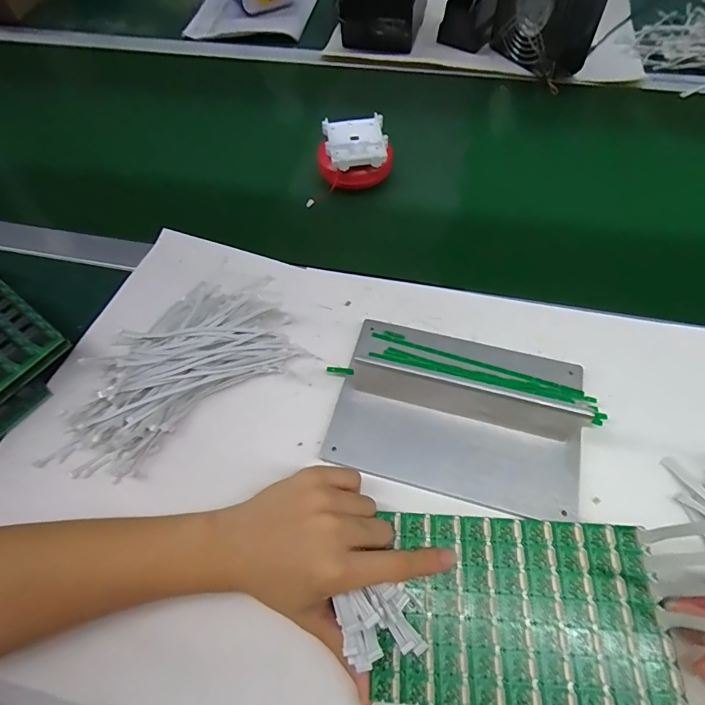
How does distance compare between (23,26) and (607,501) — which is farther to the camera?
(23,26)

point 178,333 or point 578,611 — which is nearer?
point 578,611

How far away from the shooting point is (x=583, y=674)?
0.263 meters

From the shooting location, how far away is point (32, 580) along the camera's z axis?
0.868 feet

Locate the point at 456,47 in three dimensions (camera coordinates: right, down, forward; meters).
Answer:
(0.172, -0.500, 0.690)

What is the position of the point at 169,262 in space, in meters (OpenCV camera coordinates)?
(-0.198, -0.098, 0.453)

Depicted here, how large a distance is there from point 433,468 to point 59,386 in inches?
13.47

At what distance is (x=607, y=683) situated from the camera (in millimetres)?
260

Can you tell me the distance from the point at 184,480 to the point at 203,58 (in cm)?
68.2

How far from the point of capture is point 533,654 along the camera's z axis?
0.269 meters

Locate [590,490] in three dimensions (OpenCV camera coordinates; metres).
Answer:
(0.188, 0.109, 0.332)

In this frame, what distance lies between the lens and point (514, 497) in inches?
12.77

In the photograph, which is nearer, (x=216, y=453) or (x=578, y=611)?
(x=578, y=611)

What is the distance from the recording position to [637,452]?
0.341 m

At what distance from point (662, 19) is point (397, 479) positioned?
88.0 cm

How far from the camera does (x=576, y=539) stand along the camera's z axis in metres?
0.298

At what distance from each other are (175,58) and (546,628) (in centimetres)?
85.2

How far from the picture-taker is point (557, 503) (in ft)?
1.048

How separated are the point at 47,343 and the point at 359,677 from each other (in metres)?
0.352

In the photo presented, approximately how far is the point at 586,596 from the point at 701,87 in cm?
70.6

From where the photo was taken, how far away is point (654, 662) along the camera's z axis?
26.4 centimetres

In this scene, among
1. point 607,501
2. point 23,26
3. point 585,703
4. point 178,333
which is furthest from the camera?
point 23,26

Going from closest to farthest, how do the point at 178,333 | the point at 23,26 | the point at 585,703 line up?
the point at 585,703 → the point at 178,333 → the point at 23,26
